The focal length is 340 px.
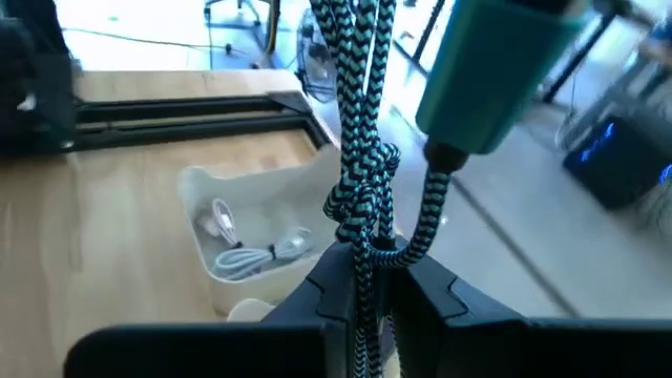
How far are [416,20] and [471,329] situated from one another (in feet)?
13.833

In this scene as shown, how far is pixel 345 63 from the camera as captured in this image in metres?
0.074

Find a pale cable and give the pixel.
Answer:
(244, 255)

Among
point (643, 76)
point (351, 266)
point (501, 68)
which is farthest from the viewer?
point (643, 76)

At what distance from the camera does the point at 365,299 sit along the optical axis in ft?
0.276

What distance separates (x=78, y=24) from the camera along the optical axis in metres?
2.085

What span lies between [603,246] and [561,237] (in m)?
0.287

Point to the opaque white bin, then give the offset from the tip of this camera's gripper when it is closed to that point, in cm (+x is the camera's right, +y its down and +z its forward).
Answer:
[257, 225], offset (-11.1, 2.4, 29.4)

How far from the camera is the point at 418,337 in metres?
0.070

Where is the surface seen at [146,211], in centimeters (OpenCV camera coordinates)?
(-22.0, 2.5, 37.9)

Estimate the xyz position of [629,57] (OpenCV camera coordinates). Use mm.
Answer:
(2315, -1064, 2723)

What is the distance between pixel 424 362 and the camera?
0.219 feet

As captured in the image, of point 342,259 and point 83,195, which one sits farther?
point 83,195

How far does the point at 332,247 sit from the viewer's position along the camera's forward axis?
0.094 meters

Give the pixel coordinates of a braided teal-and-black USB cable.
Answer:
(362, 148)

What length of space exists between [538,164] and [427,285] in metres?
2.751

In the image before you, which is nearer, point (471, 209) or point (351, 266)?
point (351, 266)

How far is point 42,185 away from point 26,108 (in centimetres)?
8.9

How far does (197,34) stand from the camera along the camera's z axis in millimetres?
2386

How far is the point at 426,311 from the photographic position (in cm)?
6.5
